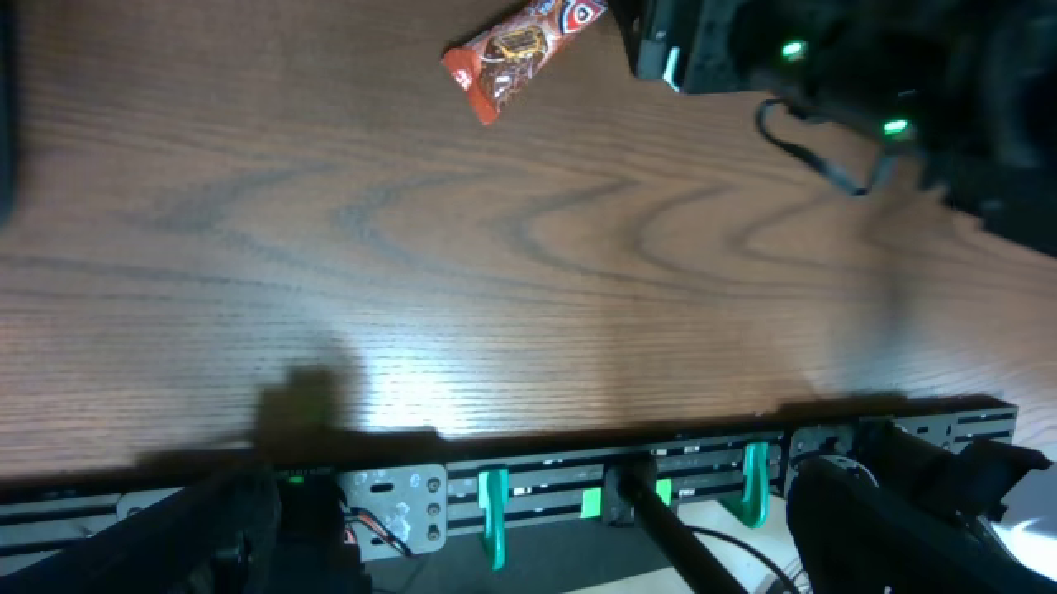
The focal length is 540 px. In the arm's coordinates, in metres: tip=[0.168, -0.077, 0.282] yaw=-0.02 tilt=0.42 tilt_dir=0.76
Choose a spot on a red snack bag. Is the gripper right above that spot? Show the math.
Red snack bag: pixel (497, 63)
Going straight down, the gripper lands at: (400, 280)
Offset right in the picture ≈ 0.064 m
Offset up in the picture ≈ 0.143 m
Picture right, in the arm's axes = (cos(yaw), sin(yaw)) = (cos(-0.02), sin(-0.02)) = (1.000, -0.020)
Picture up, in the arm's axes = (-sin(yaw), cos(yaw)) = (0.020, 1.000)
Move = offset right × picture right + offset up × picture up = 0.064 × (1.000, -0.020) + 0.143 × (0.020, 1.000) = (0.067, 0.142) m
Target = tip + move = (0.168, -0.077) + (0.067, 0.142) = (0.235, 0.065) m
Distance to move = √(0.067² + 0.142²) = 0.157 m
Lined up (within 0.02 m)? 0.157 ≥ 0.02, so no
